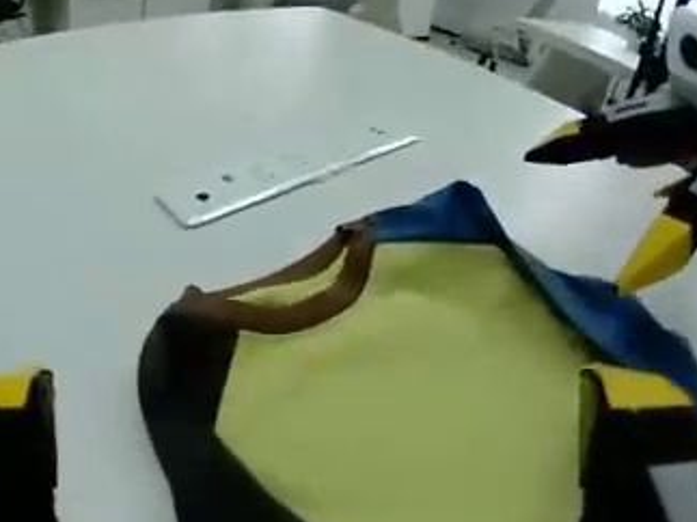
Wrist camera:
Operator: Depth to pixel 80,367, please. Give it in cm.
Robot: The camera is 21.1 cm from pixel 80,367.
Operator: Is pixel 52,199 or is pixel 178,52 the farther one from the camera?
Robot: Pixel 178,52.
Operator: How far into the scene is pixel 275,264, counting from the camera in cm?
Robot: It's 30.8 cm away.
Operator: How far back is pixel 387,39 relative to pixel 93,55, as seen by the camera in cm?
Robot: Pixel 387,39 is farther by 32.4 cm.
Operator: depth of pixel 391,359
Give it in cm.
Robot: Estimated at 25.8 cm.
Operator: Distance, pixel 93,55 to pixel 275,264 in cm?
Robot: I'd say 51.8 cm.
